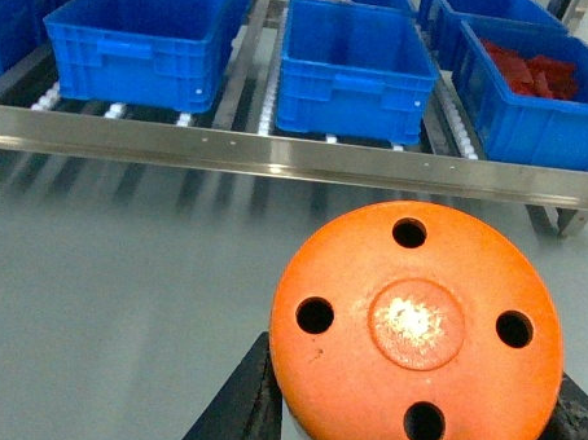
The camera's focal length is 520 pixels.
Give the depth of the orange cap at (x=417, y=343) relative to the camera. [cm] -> It's about 7.1 cm away.
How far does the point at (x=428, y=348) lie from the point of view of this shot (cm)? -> It's about 7.1 cm away.
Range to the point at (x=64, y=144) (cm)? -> I'd estimate 109.1 cm.
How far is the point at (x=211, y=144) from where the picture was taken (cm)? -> I'd estimate 107.5 cm.
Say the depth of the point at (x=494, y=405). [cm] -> 6.8 cm.
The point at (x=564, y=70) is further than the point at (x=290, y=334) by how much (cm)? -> The point at (x=564, y=70) sits 124.4 cm further back.
